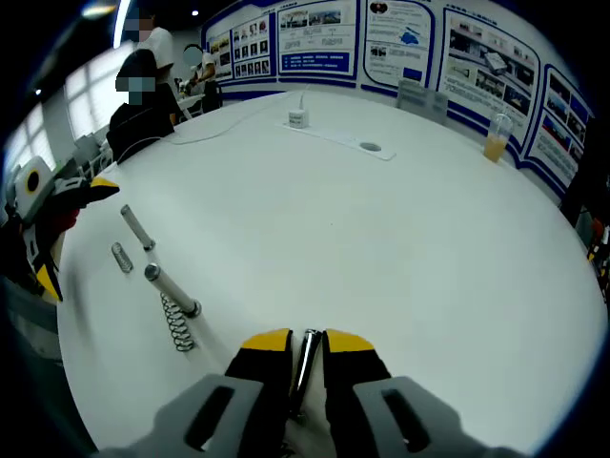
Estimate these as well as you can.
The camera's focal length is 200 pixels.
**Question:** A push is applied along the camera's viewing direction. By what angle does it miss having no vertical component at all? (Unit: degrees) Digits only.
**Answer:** 46

